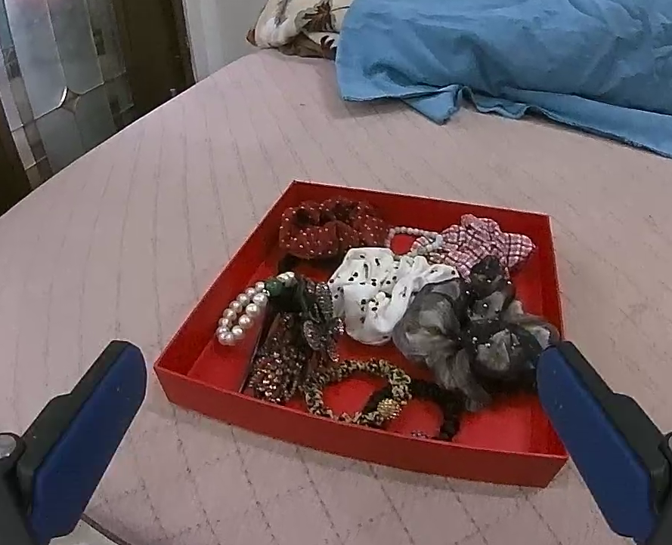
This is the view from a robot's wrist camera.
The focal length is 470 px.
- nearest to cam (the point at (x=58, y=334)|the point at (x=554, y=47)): the point at (x=58, y=334)
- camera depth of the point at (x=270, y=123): 628mm
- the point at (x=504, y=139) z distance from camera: 568mm
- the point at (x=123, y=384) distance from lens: 99mm
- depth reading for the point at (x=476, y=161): 523mm
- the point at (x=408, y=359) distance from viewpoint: 279mm
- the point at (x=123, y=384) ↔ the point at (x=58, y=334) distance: 297mm
